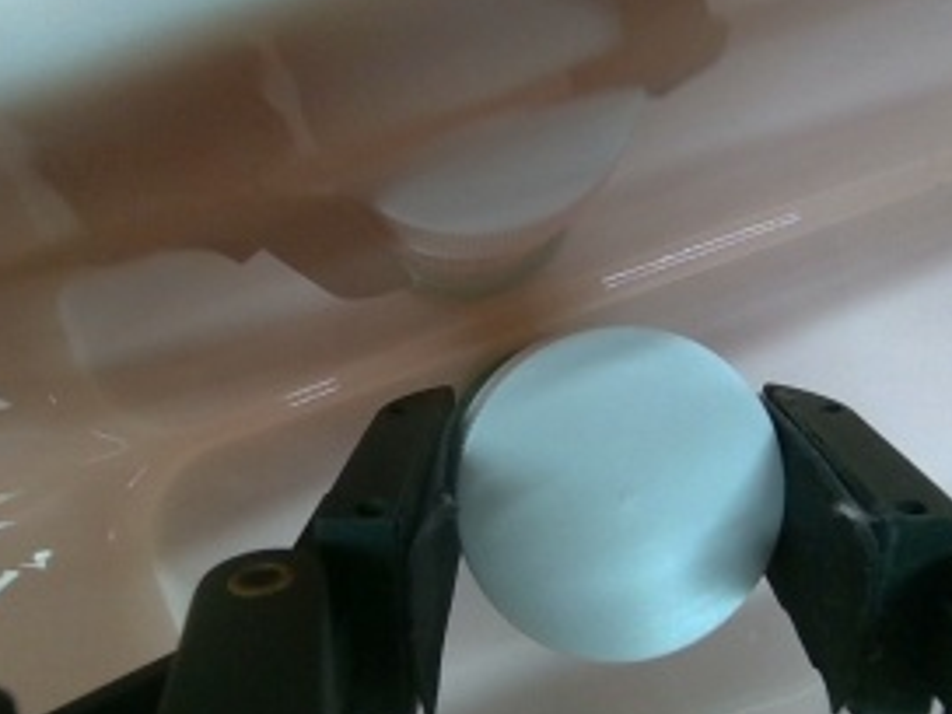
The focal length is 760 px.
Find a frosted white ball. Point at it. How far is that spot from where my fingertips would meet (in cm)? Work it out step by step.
Where the fingertips would meet: at (600, 449), depth ≈ 11.4 cm
Frosted white ball: at (621, 467), depth ≈ 8.8 cm
Ahead = object depth − fingertip depth = 8.8 − 11.4 = -2.6 cm
Right of the fingertips ≈ 0.0 cm
Down from the fingertips ≈ 0.0 cm
Straight-line distance = √(ahead² + right² + down²) = √((-2.6)² + 0.0² + 0.0²) = 2.6 cm
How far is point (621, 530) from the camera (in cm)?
8.9
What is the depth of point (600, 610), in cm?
8.9
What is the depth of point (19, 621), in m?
0.139
